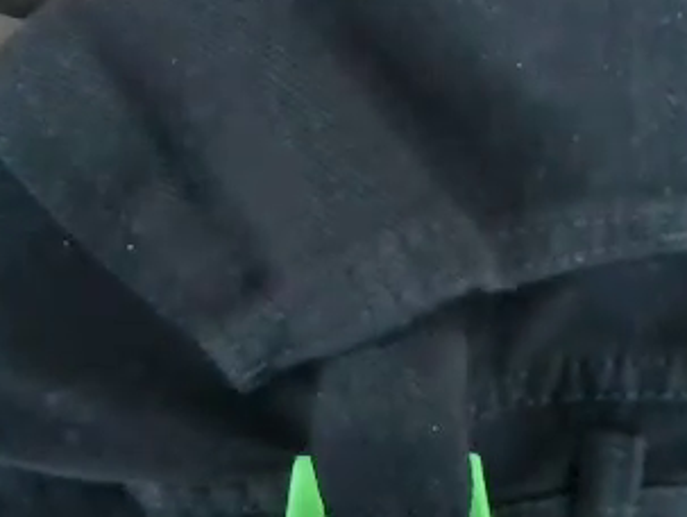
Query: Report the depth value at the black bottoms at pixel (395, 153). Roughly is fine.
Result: It's 4 inches away.
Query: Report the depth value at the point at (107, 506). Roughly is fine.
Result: It's 6 inches away.
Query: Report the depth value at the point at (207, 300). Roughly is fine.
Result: It's 4 inches away.
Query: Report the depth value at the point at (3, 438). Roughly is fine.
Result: It's 5 inches away.
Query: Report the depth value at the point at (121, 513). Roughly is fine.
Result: It's 6 inches away.
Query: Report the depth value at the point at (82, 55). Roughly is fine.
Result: It's 4 inches away.
